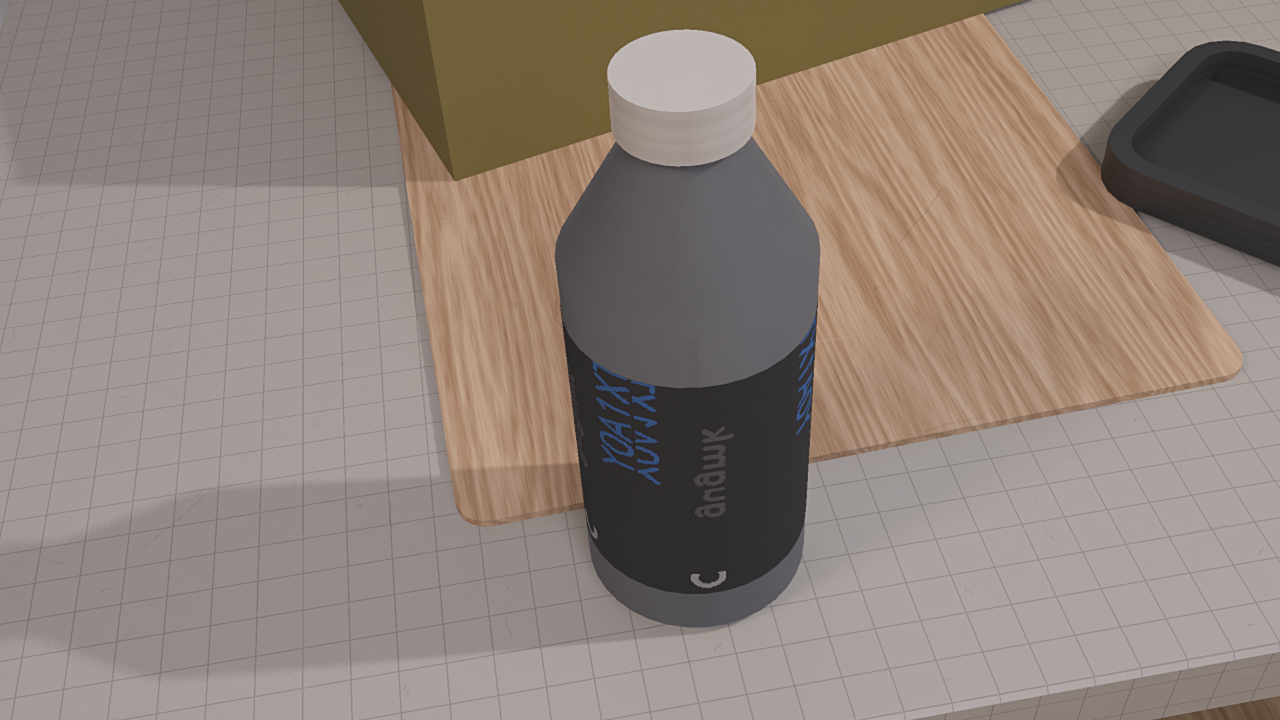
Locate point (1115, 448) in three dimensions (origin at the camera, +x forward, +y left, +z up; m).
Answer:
(0.404, -0.139, -0.026)

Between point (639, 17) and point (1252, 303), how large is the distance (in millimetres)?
230

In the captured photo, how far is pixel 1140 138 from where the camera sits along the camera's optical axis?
49.4 centimetres

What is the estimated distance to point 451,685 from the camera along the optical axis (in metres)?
0.358

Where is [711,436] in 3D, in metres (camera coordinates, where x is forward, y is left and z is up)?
(0.311, -0.016, -0.017)

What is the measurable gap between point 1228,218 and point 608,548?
0.244m

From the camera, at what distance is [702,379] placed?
298mm

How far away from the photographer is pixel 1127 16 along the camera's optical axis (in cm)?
57.0

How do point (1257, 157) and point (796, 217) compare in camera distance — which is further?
point (1257, 157)

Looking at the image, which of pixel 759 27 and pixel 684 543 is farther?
pixel 759 27

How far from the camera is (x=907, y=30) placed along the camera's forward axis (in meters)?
0.559

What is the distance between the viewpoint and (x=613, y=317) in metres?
0.293

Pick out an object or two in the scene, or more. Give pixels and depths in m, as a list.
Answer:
- bottle [690,340]: 0.290 m

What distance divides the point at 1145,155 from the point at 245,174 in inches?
13.05

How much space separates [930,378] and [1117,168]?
0.381 feet

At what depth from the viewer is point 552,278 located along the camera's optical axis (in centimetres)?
46.6

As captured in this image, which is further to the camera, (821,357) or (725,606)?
(821,357)

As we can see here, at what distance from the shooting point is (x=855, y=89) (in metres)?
0.537
